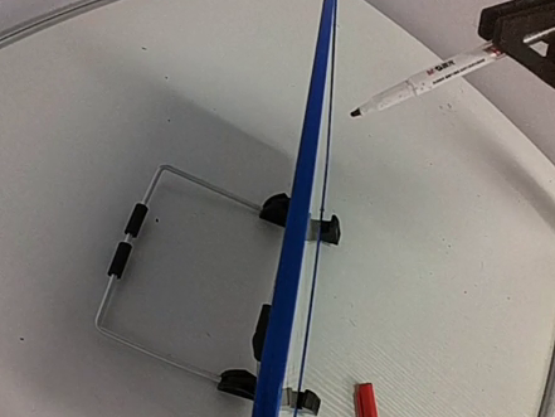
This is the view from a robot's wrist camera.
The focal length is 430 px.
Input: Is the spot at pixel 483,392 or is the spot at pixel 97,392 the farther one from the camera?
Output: The spot at pixel 483,392
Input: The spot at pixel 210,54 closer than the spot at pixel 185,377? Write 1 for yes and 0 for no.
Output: 0
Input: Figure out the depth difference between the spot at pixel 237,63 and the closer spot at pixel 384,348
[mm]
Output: 134 mm
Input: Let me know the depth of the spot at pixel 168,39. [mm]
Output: 471 mm
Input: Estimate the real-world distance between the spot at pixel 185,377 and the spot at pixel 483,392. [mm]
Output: 292 mm
